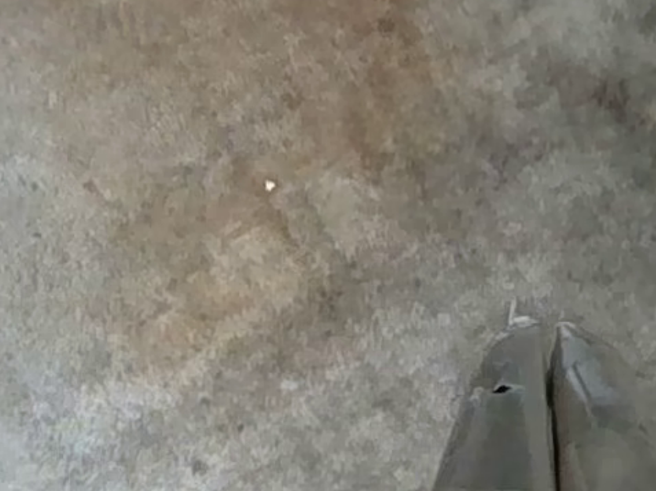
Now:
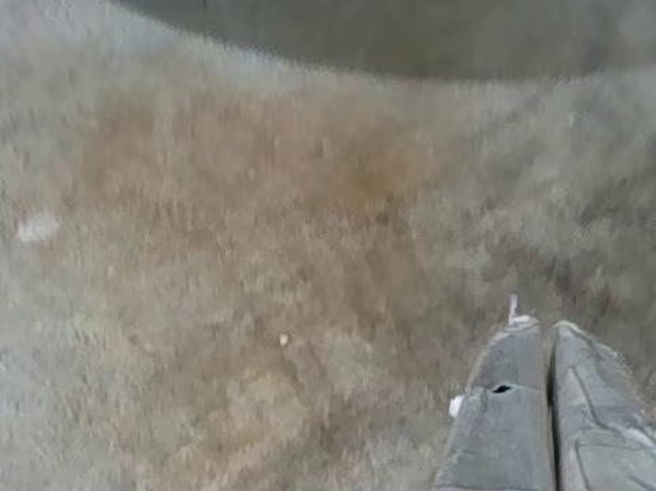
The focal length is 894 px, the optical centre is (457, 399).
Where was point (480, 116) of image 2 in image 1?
out of view
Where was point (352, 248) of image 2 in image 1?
[350, 65]
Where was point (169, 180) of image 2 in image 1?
out of view
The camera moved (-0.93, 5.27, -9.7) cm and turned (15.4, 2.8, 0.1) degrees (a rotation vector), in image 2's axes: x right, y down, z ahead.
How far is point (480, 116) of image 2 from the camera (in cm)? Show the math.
Match in image 1: out of view, so can't triangulate
Depth by eye: about 56.5 cm
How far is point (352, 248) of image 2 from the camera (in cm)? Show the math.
Match in image 1: (350, 65)
Lens distortion: small
With the camera's turn undone = (350, 65) rotated by (-15.4, -2.8, -0.1) degrees = (313, 318)
Shift in y = 318 - 248 = 70 px
Pixels from centre = 318 - 399 = -81 px
Depth = (focal length * move down - pixels from centre * move ahead) / shift = (894 * 5.27 - (-81) * (-9.7)) / 70 = (4711.38 - 785.7) / 70 = 3925.68 / 70 = 56.1 cm
